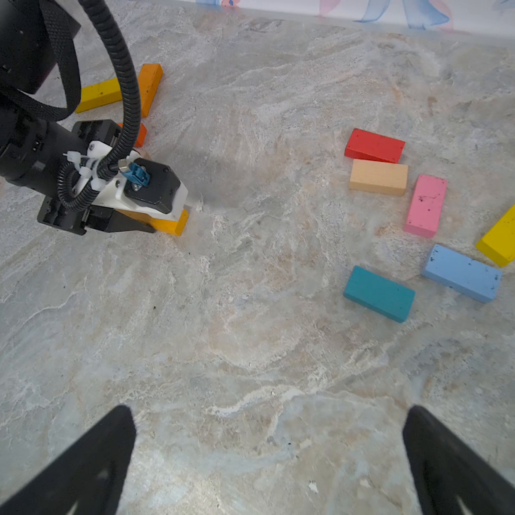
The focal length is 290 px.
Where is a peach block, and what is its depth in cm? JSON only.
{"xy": [378, 177], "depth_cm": 32.0}
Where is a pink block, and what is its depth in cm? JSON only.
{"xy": [425, 204], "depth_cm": 30.1}
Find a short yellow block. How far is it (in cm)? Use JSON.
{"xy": [511, 232], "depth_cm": 27.7}
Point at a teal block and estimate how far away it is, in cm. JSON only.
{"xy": [378, 292], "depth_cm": 27.7}
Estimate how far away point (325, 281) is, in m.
0.301
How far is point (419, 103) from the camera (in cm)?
36.4
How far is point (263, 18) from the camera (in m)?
0.463
